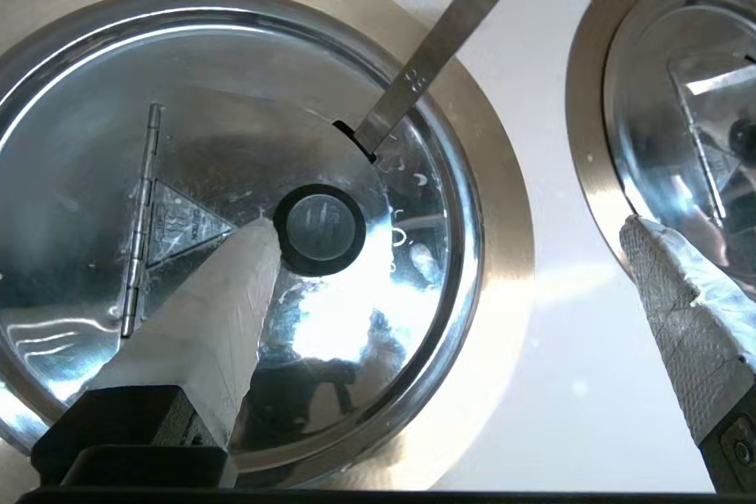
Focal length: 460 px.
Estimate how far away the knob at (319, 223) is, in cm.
22.3
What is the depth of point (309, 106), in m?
0.249
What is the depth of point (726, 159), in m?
0.330
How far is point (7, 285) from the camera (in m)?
0.195
